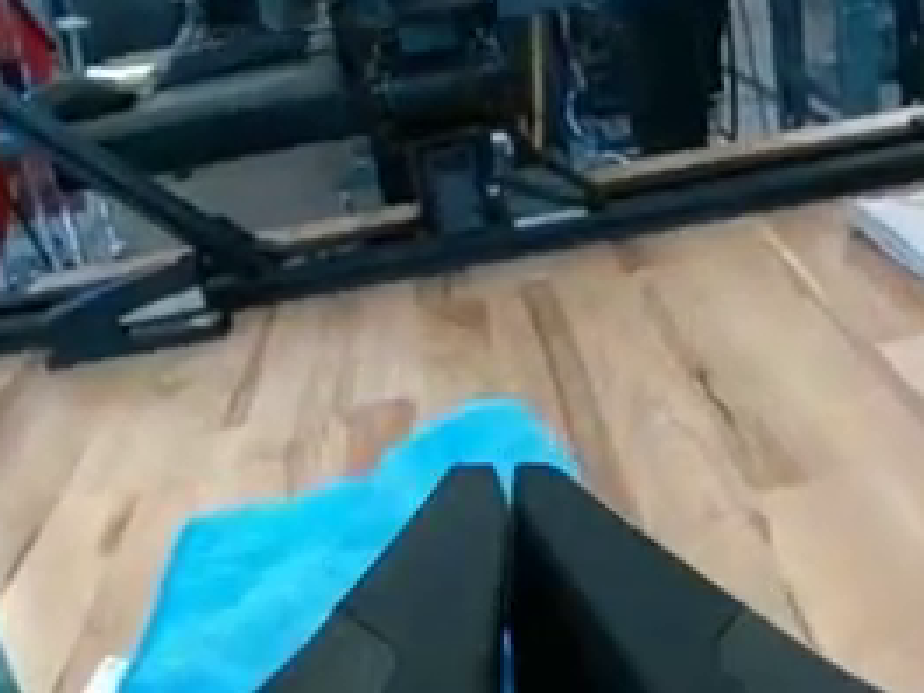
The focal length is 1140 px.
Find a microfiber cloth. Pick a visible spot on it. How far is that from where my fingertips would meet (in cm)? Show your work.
Where the fingertips would meet: at (520, 518), depth ≈ 10.9 cm
Microfiber cloth: at (274, 554), depth ≈ 44.1 cm
Forward = object depth − fingertip depth = 44.1 − 10.9 = 33.2 cm
Right of the fingertips ≈ -6.3 cm
Down from the fingertips ≈ 7.1 cm
Straight-line distance = √(forward² + right² + down²) = √(33.2² + (-6.3)² + 7.1²) = 34.5 cm
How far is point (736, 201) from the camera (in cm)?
78.9
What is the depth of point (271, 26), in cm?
57.1
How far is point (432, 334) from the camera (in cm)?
68.2
